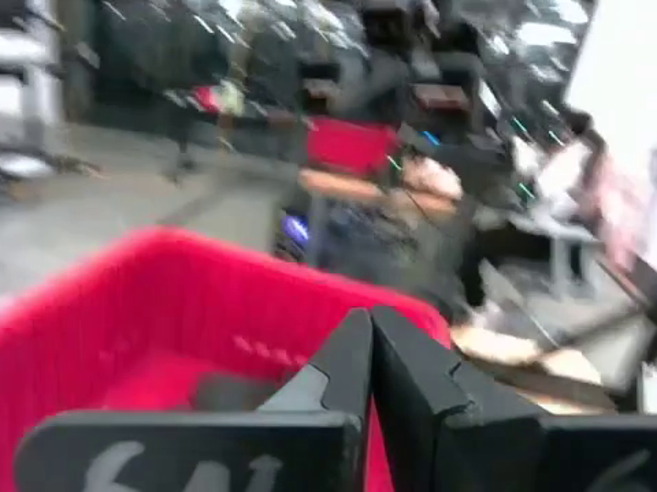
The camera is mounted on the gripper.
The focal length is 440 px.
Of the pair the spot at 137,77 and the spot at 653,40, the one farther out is the spot at 137,77.
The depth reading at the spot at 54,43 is 4.04 m.
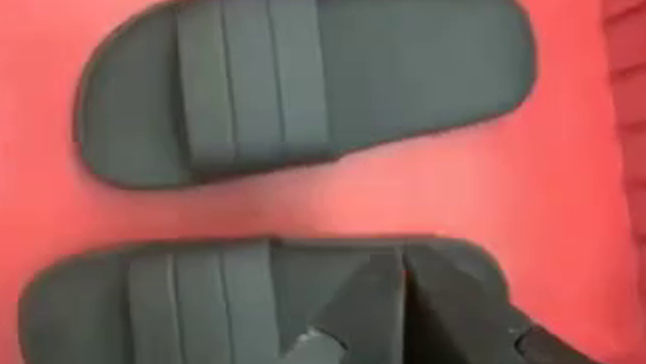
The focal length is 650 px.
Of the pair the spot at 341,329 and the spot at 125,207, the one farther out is the spot at 125,207.
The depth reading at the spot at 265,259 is 0.29 m.
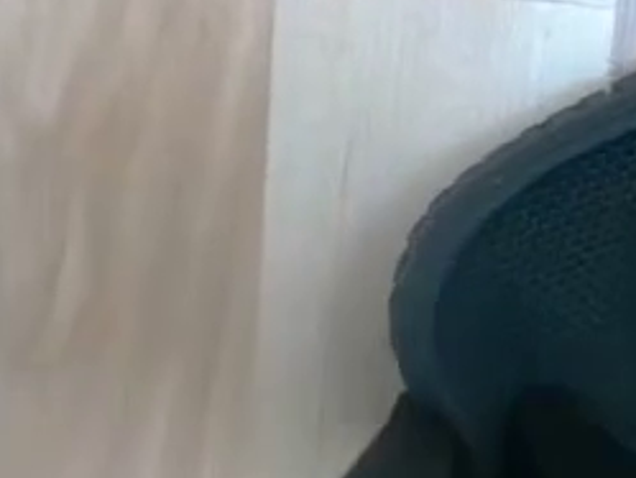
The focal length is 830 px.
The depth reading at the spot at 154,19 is 0.08 m.
